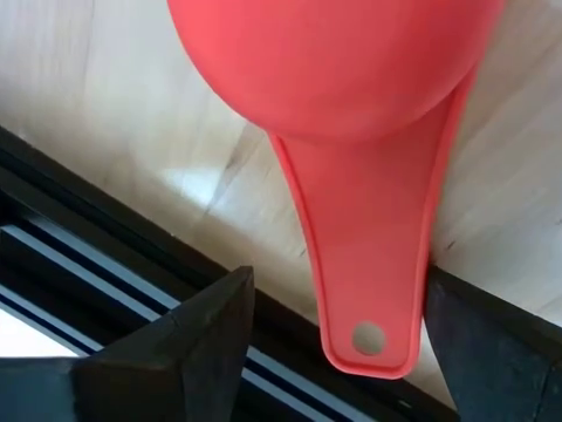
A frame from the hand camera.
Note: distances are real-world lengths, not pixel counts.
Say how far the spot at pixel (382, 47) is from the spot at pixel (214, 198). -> I'd say 7.0 cm.
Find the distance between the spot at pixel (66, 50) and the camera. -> The spot at pixel (66, 50) sits about 10.4 cm away.
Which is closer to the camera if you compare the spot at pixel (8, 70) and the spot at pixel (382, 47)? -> The nearer one is the spot at pixel (382, 47).
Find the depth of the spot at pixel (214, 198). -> About 11.3 cm.
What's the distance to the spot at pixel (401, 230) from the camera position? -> Depth: 9.1 cm.
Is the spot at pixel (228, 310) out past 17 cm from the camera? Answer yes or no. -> No.
